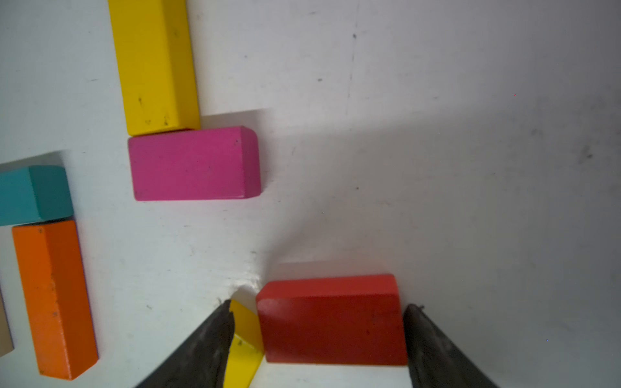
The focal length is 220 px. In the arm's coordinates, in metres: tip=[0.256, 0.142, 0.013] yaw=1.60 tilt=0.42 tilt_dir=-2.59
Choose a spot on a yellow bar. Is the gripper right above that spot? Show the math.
Yellow bar: at (149, 23)
Going straight down, the gripper lands at: (321, 319)
Offset right in the image ≈ -0.075 m
Offset up in the image ≈ 0.118 m
Image right, in the arm's axes = (cos(yaw), sin(yaw)) = (cos(1.60), sin(1.60)) = (-0.029, 1.000)
Image up, in the arm's axes = (-sin(yaw), cos(yaw)) = (-1.000, -0.029)
Move = offset right × image right + offset up × image up = -0.075 × (-0.029, 1.000) + 0.118 × (-1.000, -0.029) = (-0.116, -0.078) m
New position = tip + move = (0.256, 0.142) + (-0.116, -0.078) = (0.140, 0.064) m
Length of the move = √((-0.116)² + (-0.078)²) = 0.140 m
Lined up (within 0.02 m)? 0.140 ≥ 0.02, so no
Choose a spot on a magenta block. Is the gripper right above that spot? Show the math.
Magenta block: at (186, 165)
Going straight down, the gripper lands at: (321, 319)
Offset right in the image ≈ -0.060 m
Offset up in the image ≈ 0.062 m
Image right, in the arm's axes = (cos(yaw), sin(yaw)) = (cos(1.60), sin(1.60)) = (-0.029, 1.000)
Image up, in the arm's axes = (-sin(yaw), cos(yaw)) = (-1.000, -0.029)
Move = offset right × image right + offset up × image up = -0.060 × (-0.029, 1.000) + 0.062 × (-1.000, -0.029) = (-0.060, -0.062) m
New position = tip + move = (0.256, 0.142) + (-0.060, -0.062) = (0.196, 0.080) m
Length of the move = √((-0.060)² + (-0.062)²) = 0.086 m
Lined up (within 0.02 m)? 0.086 ≥ 0.02, so no
